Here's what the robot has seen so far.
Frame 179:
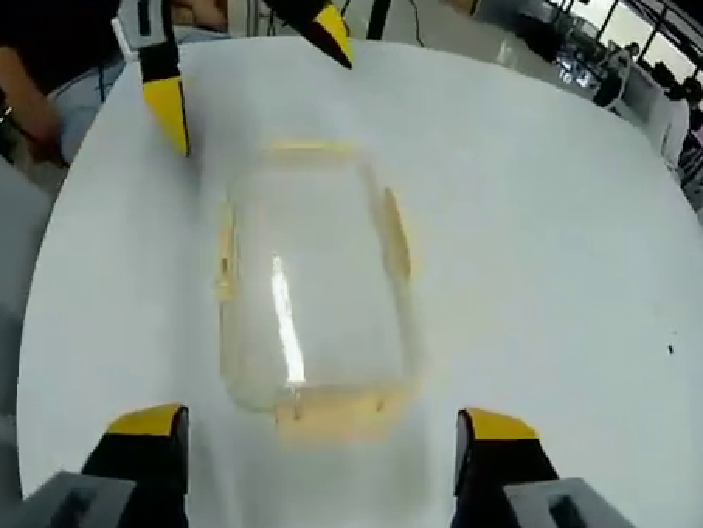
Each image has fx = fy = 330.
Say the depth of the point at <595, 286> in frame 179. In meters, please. 0.241 metres
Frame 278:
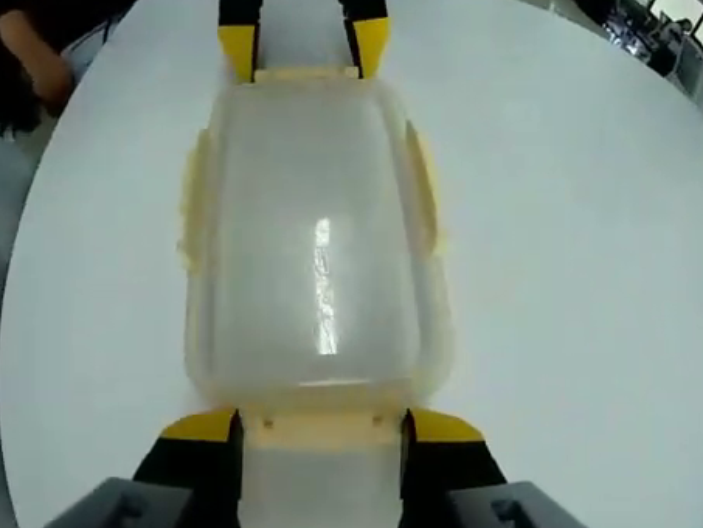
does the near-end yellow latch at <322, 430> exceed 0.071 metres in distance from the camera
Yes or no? yes
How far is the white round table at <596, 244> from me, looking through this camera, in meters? 0.169 metres
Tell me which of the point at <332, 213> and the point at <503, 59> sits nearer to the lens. the point at <332, 213>
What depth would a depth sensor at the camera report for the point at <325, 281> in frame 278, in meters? 0.142 metres
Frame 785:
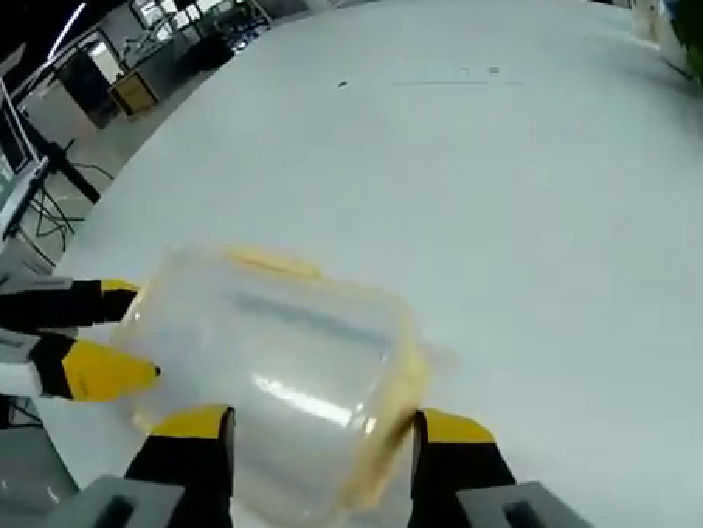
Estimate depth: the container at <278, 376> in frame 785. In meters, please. 0.184 metres
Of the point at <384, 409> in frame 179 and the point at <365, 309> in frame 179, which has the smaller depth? the point at <384, 409> in frame 179
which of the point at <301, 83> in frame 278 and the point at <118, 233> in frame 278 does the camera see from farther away the point at <301, 83> in frame 278
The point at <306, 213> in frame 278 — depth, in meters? 0.152 metres
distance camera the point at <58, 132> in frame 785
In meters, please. 3.580 metres
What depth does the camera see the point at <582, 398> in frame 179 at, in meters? 0.186 metres
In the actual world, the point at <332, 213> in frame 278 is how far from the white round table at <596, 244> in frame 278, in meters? 0.170 metres
